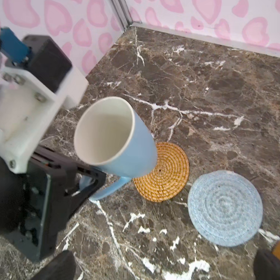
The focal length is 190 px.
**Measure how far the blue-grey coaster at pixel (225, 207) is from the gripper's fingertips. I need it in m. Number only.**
0.210

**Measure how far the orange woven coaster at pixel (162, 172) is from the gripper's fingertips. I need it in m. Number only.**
0.243

